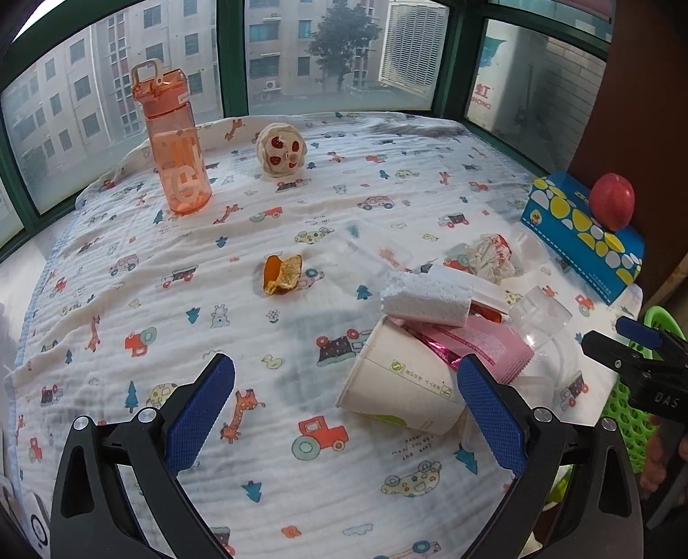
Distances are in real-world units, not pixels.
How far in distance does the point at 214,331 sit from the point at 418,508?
9.40 inches

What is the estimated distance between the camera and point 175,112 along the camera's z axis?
248 millimetres

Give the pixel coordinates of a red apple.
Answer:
(613, 200)

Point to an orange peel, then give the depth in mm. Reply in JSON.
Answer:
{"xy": [282, 274], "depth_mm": 273}

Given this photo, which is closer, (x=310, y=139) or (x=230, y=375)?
(x=230, y=375)

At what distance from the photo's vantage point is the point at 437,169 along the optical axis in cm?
47.8

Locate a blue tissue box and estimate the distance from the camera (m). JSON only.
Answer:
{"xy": [581, 231], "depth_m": 0.284}

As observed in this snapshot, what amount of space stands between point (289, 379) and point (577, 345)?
0.331 meters

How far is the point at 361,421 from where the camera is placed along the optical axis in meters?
0.199

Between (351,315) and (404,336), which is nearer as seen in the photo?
(404,336)

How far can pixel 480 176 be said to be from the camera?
48.3 centimetres

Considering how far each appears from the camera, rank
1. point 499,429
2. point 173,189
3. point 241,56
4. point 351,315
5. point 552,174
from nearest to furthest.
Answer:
1. point 499,429
2. point 351,315
3. point 173,189
4. point 552,174
5. point 241,56

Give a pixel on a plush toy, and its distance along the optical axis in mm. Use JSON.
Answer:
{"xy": [280, 151], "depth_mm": 380}

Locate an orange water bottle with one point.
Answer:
(175, 142)

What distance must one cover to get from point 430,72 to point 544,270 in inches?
26.57

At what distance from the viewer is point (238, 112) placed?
1.609ft

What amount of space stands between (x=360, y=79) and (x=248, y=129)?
1.053 ft

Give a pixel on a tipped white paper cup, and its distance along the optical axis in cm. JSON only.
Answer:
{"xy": [398, 388], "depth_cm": 16.8}

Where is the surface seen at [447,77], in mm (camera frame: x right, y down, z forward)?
(305, -597, 612)

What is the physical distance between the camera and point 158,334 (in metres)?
0.233

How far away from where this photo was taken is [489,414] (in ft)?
0.257

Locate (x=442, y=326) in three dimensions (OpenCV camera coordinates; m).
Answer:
(0.076, 0.036, 0.201)

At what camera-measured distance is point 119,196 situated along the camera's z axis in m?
0.388
